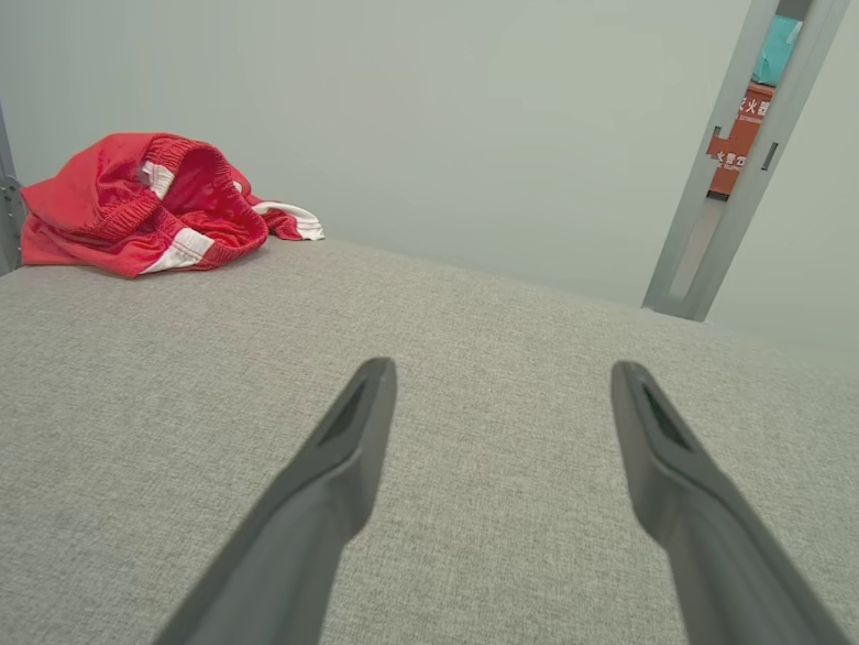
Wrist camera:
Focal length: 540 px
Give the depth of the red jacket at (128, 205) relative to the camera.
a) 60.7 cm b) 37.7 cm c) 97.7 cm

b

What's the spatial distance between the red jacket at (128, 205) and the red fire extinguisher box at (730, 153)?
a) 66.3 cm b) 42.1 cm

a

